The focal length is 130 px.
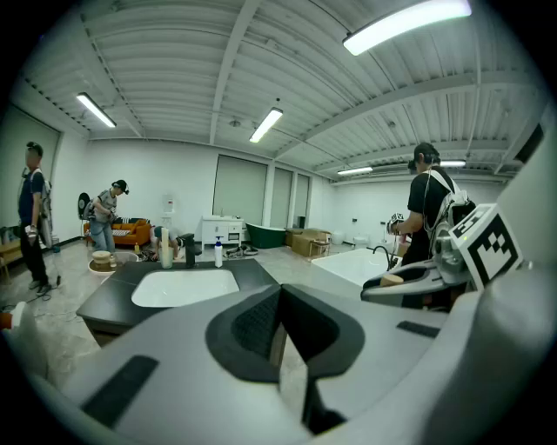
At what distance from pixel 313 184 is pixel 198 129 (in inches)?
153.07

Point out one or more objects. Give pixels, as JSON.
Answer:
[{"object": "counter", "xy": [105, 300]}]

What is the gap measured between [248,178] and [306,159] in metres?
1.875

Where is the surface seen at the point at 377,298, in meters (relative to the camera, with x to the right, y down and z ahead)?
(0.115, 0.090, 0.119)

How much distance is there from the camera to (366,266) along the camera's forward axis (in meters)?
1.901

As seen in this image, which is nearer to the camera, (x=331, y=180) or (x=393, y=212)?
(x=393, y=212)

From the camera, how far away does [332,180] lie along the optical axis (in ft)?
16.608

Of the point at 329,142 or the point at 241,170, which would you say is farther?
the point at 241,170

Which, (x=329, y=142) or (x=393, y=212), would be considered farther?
(x=393, y=212)

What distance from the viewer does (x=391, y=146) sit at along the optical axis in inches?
83.35

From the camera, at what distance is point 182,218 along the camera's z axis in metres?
2.742

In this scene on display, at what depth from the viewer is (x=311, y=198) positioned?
459.5 cm

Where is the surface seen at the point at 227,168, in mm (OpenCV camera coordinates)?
(-1370, -1439, 3248)

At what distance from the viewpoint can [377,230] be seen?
148.21 inches

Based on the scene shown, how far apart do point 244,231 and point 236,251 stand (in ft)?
3.017

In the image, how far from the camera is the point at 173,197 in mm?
2591

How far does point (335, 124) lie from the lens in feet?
5.839

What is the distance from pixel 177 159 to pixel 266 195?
2.557 m
